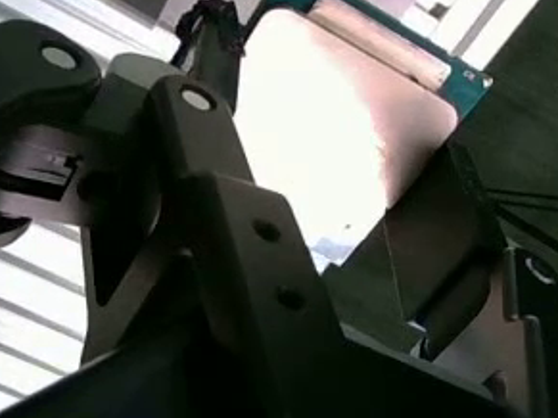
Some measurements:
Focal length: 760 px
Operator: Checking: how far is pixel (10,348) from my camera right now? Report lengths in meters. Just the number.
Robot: 0.542
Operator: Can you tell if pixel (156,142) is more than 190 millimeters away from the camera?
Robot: no
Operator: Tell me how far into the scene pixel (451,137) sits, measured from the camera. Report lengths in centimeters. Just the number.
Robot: 15.0
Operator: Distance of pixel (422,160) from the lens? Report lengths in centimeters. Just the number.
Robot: 15.1
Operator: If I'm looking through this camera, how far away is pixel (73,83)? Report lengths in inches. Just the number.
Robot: 4.0
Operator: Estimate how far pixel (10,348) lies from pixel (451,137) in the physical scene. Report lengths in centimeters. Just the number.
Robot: 46.5
